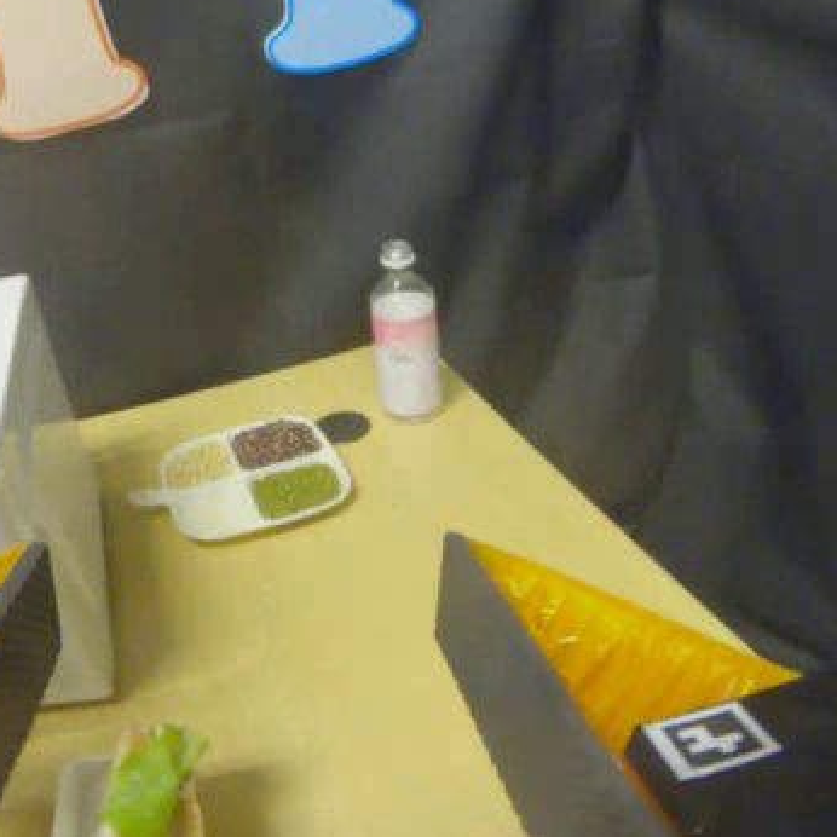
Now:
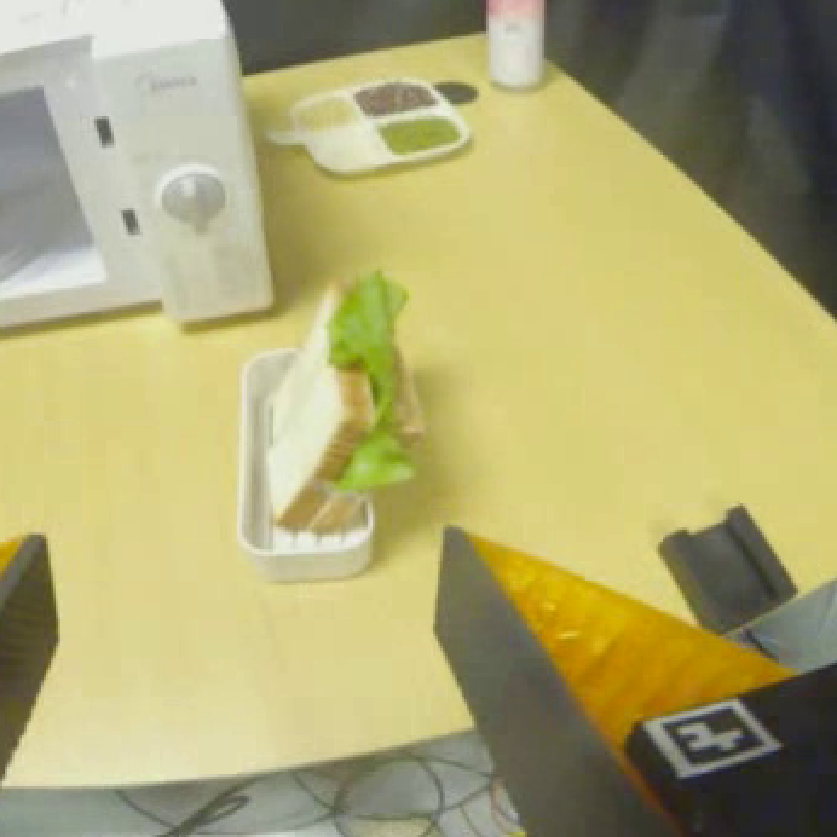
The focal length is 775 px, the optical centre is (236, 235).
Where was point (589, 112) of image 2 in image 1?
[491, 437]
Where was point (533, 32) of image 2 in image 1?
[426, 358]
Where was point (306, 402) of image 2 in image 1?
out of view
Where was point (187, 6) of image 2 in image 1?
out of view
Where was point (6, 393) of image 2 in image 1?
out of view
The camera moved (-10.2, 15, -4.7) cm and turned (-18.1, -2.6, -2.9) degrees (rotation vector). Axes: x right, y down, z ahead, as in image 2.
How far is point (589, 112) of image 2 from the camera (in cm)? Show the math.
Same point in image 1: (491, 437)
Lens distortion: too large to triangulate
Estimated depth: about 73.0 cm
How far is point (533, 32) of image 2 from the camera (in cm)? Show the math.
Same point in image 1: (426, 358)
Lens distortion: too large to triangulate
Estimated depth: about 72.7 cm
